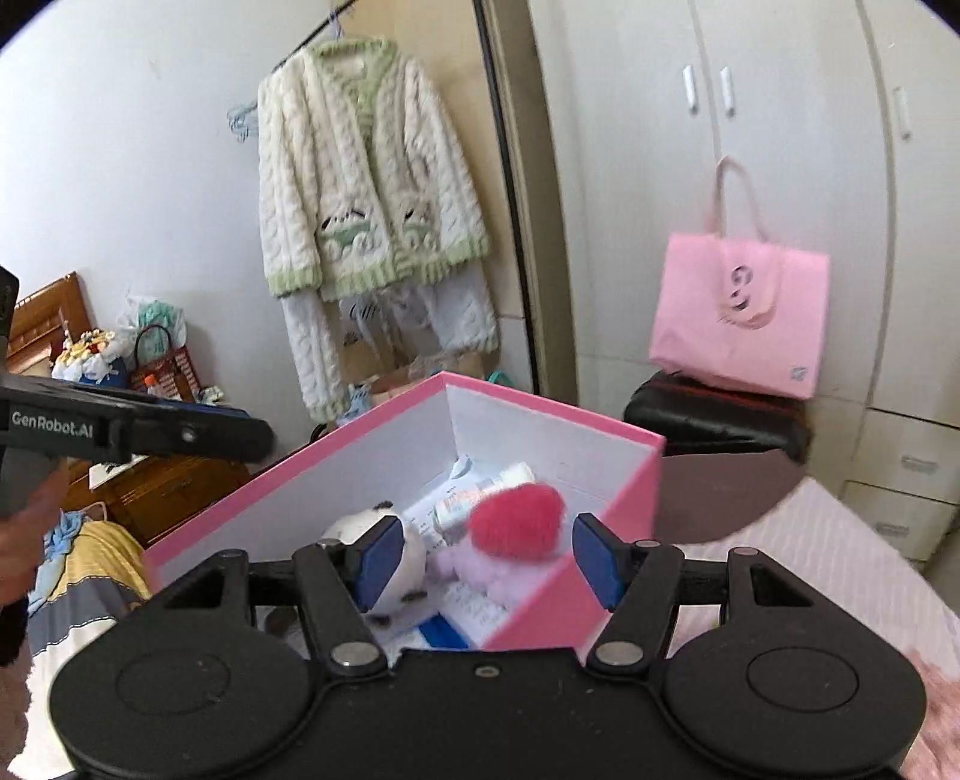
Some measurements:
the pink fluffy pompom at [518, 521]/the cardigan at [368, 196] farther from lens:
The cardigan
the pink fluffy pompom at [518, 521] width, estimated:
2.3 inches
